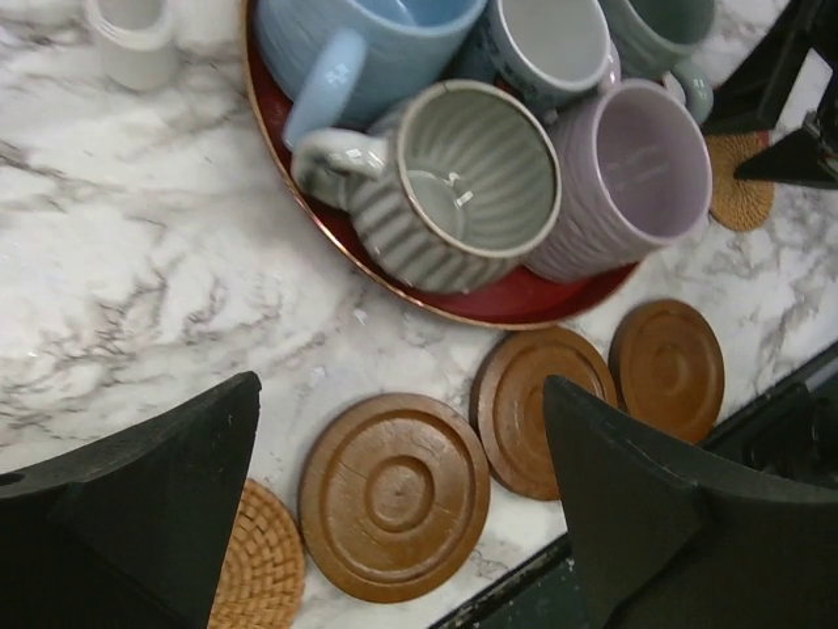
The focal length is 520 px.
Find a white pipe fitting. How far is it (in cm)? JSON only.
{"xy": [131, 39], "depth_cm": 20.7}
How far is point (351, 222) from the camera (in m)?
0.259
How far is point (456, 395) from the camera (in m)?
0.307
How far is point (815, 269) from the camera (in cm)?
48.3
